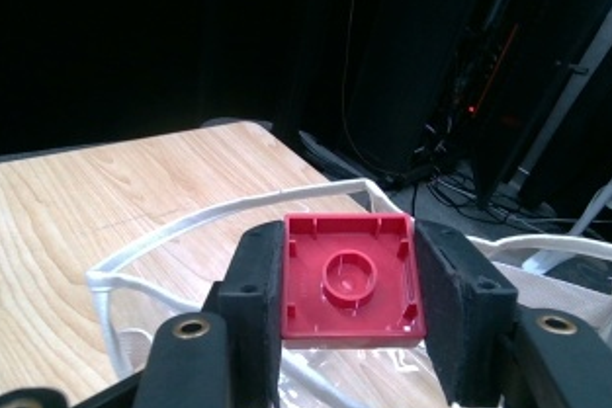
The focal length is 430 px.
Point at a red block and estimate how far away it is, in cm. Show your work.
Location: (349, 280)
Opposite edges: (352, 213), (352, 346)
Apparent size = 346 - 213 = 133 px
Real size ≈ 3.2 cm
Depth = focal length × real size / apparent size = 430 × 3.2 / 133 = 10.3 cm
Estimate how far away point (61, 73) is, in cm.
120.1
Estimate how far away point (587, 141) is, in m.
1.782
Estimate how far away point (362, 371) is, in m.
0.377
